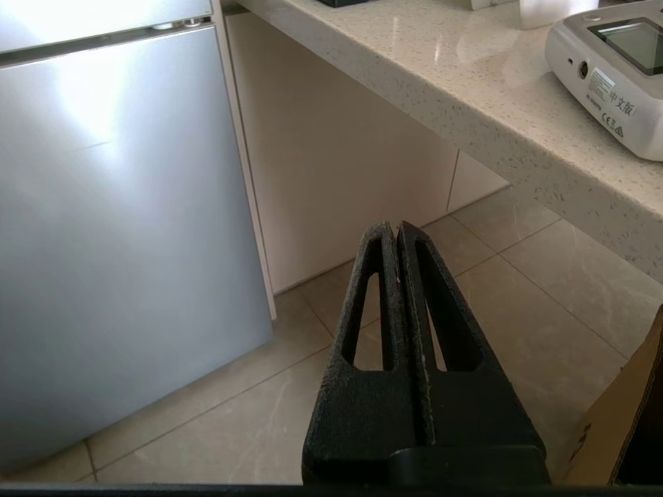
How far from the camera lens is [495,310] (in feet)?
3.83

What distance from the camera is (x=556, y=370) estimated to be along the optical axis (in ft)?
3.39

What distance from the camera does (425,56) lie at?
40.2cm

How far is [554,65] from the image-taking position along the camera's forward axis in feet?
1.14

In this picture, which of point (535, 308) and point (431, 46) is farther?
point (535, 308)

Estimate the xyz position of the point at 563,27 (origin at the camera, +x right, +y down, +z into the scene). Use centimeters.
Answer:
(18.4, -17.5, 34.1)

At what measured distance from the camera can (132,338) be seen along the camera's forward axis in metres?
0.87

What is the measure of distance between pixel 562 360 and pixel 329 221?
65.9cm

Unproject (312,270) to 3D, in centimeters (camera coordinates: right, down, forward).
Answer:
(-4.7, 5.5, 115.6)

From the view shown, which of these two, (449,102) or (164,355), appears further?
(164,355)

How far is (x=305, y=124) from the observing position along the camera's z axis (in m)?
0.87

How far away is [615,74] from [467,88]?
4.21 inches

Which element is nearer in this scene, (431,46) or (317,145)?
(431,46)

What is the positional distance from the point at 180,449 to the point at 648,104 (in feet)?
3.31

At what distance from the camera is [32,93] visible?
55.7cm

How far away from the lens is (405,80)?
1.283 feet

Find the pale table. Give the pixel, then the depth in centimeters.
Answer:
(535, 137), 30.4 centimeters

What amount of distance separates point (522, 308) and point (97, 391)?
1012mm
